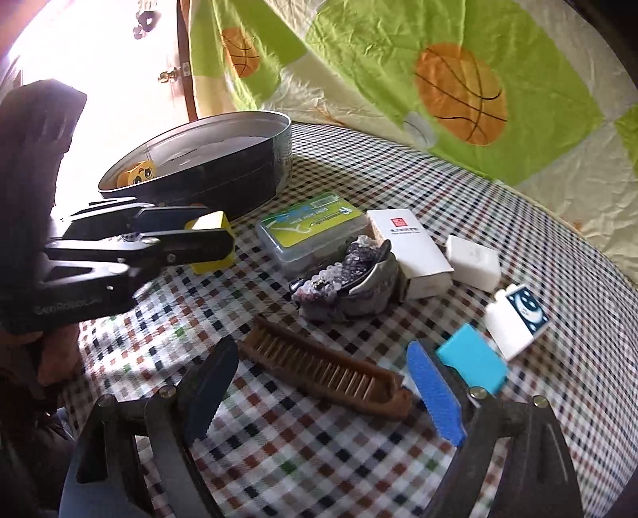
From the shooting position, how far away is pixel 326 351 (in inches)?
4.80

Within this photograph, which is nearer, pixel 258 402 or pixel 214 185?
pixel 258 402

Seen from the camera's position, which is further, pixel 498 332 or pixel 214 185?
pixel 214 185

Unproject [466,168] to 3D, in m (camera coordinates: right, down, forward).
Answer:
(0.241, -0.176, 0.328)

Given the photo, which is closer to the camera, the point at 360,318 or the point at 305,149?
the point at 360,318

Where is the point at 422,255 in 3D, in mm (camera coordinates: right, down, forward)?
(68, -13, 156)

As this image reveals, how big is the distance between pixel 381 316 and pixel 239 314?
0.09m

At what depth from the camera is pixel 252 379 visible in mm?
125

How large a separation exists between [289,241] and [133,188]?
150 mm

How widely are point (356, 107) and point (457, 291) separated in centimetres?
40.1

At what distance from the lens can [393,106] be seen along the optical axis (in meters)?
0.34

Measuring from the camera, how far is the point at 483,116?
0.24 meters

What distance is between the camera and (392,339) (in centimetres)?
14.3

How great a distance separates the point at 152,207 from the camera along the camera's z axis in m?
0.13

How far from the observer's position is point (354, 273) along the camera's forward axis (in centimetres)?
13.9

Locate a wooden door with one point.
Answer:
[186,60]

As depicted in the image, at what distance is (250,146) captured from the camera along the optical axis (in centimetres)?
18.6

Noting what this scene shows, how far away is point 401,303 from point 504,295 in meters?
0.07
